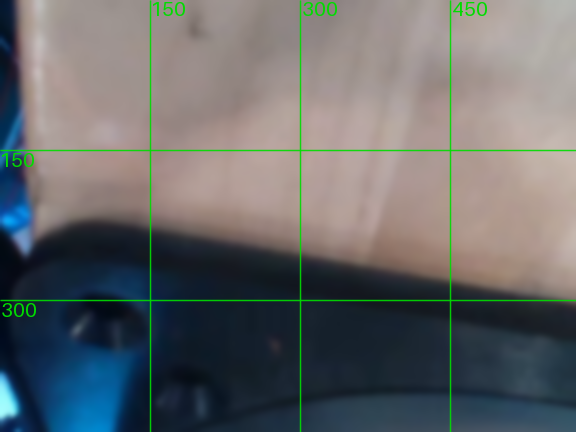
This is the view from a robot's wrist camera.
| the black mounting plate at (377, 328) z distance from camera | 4.9 inches |
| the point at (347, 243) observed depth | 4.9 inches |
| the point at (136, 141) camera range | 4.6 inches |
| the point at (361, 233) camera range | 4.8 inches |
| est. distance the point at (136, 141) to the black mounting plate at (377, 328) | 1.4 inches |
